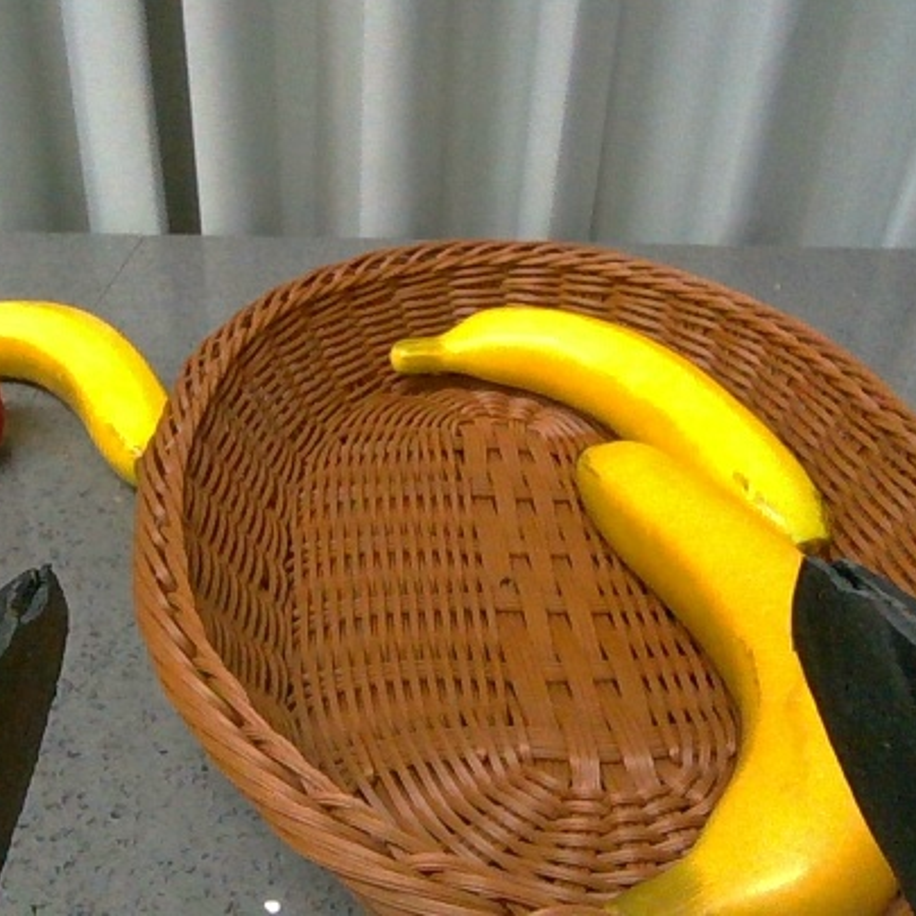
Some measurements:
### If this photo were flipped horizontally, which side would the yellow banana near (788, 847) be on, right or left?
left

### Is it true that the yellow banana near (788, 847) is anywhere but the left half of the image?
yes

